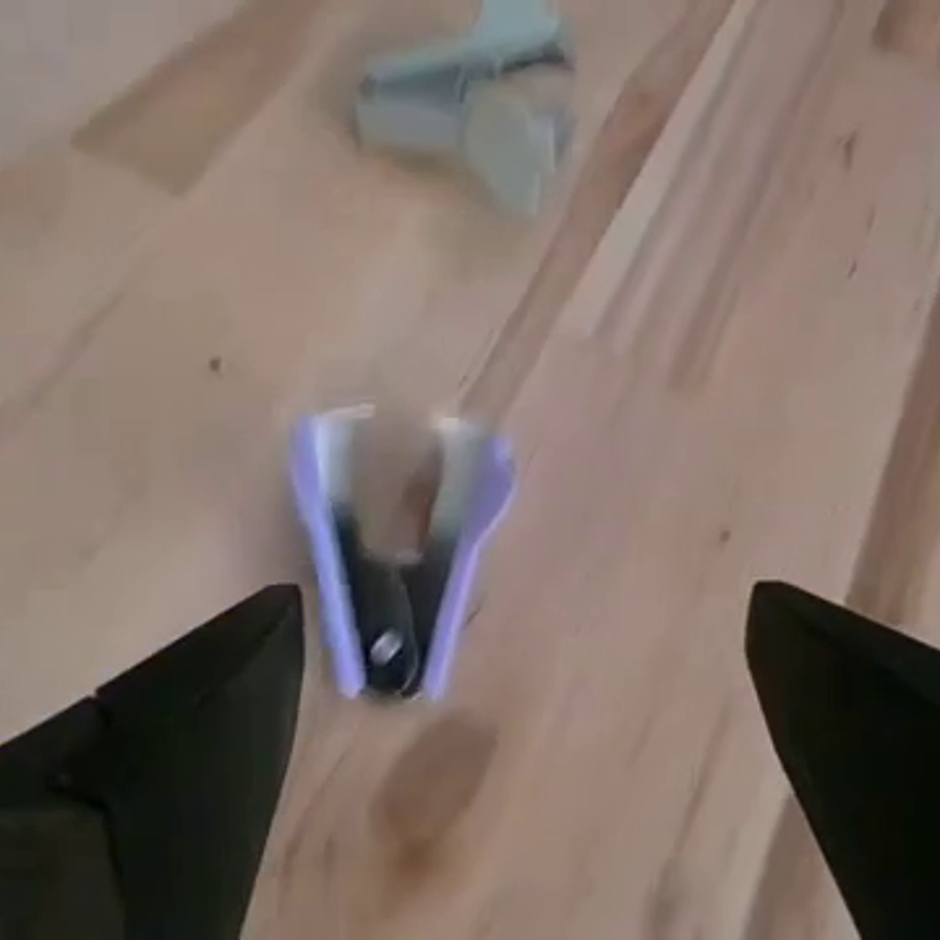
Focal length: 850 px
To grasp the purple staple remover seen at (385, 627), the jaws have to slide left.
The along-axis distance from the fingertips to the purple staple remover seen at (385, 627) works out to 4.3 centimetres.
